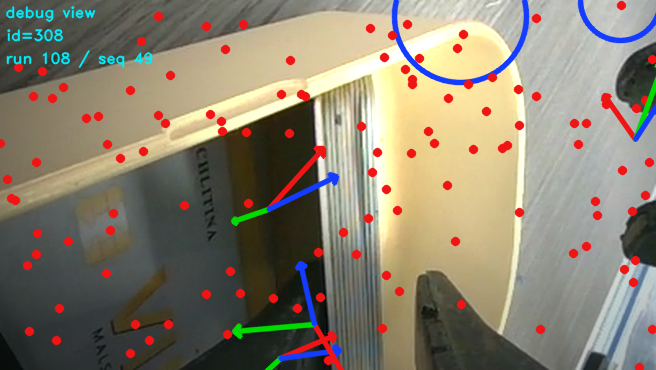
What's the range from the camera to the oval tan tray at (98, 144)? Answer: 0.078 m.
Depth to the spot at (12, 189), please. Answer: 0.068 m.
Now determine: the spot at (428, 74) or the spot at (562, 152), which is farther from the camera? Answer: The spot at (562, 152).
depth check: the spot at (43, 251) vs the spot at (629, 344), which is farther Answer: The spot at (629, 344).
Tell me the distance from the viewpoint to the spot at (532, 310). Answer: 0.351 m.
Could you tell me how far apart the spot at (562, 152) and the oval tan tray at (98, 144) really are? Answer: 0.296 m.
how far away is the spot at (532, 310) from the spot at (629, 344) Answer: 0.261 m.
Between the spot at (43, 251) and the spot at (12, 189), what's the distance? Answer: 0.047 m.
